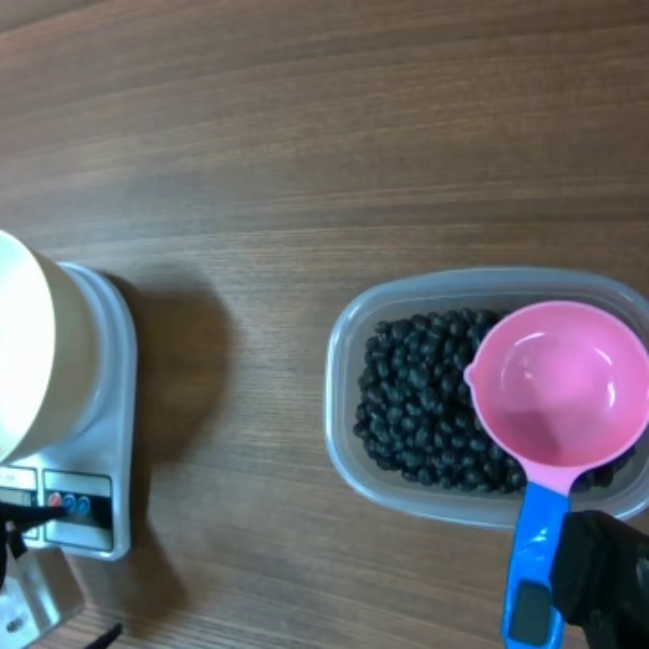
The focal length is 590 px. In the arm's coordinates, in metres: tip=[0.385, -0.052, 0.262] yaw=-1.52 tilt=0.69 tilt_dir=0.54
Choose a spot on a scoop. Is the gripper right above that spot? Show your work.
Scoop: at (557, 375)
Where the gripper would land: (446, 462)
Offset right in the image ≈ 0.054 m
Offset up in the image ≈ 0.042 m
Image right, in the arm's axes = (cos(yaw), sin(yaw)) = (cos(-1.52), sin(-1.52)) = (0.051, -0.999)
Image up, in the arm's axes = (-sin(yaw), cos(yaw)) = (0.999, 0.051)
Move = offset right · image right + offset up · image up = 0.054 · (0.051, -0.999) + 0.042 · (0.999, 0.051) = (0.045, -0.052) m
New position = tip + move = (0.385, -0.052) + (0.045, -0.052) = (0.430, -0.104) m
Distance to move = √(0.045² + (-0.052)²) = 0.069 m
Lined up (within 0.02 m)? 0.069 ≥ 0.02, so no
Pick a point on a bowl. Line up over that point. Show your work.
Bowl: at (502, 289)
Where the gripper would land: (446, 462)
Offset right in the image ≈ 0.031 m
Offset up in the image ≈ 0.085 m
Image right, in the arm's axes = (cos(yaw), sin(yaw)) = (cos(-1.52), sin(-1.52)) = (0.051, -0.999)
Image up, in the arm's axes = (-sin(yaw), cos(yaw)) = (0.999, 0.051)
Move = offset right · image right + offset up · image up = 0.031 · (0.051, -0.999) + 0.085 · (0.999, 0.051) = (0.086, -0.027) m
New position = tip + move = (0.385, -0.052) + (0.086, -0.027) = (0.471, -0.079) m
Distance to move = √(0.086² + (-0.027)²) = 0.090 m
Already lined up (within 0.02 m)? 0.090 ≥ 0.02, so no
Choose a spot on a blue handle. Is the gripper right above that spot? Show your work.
Blue handle: at (534, 621)
Where the gripper would land: (446, 462)
Offset right in the image ≈ 0.038 m
Offset up in the image ≈ -0.065 m
Image right, in the arm's axes = (cos(yaw), sin(yaw)) = (cos(-1.52), sin(-1.52)) = (0.051, -0.999)
Image up, in the arm's axes = (-sin(yaw), cos(yaw)) = (0.999, 0.051)
Move = offset right · image right + offset up · image up = 0.038 · (0.051, -0.999) + (-0.065) · (0.999, 0.051) = (-0.063, -0.041) m
New position = tip + move = (0.385, -0.052) + (-0.063, -0.041) = (0.322, -0.093) m
Distance to move = √((-0.063)² + (-0.041)²) = 0.075 m
Lined up (within 0.02 m)? 0.075 ≥ 0.02, so no
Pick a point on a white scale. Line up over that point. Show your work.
White scale: at (73, 476)
Where the gripper would land: (446, 462)
Offset right in the image ≈ -0.273 m
Offset up in the image ≈ -0.021 m
Image right, in the arm's axes = (cos(yaw), sin(yaw)) = (cos(-1.52), sin(-1.52)) = (0.051, -0.999)
Image up, in the arm's axes = (-sin(yaw), cos(yaw)) = (0.999, 0.051)
Move = offset right · image right + offset up · image up = -0.273 · (0.051, -0.999) + (-0.021) · (0.999, 0.051) = (-0.035, 0.272) m
New position = tip + move = (0.385, -0.052) + (-0.035, 0.272) = (0.350, 0.220) m
Distance to move = √((-0.035)² + 0.272²) = 0.274 m
Already lined up (within 0.02 m)? 0.274 ≥ 0.02, so no
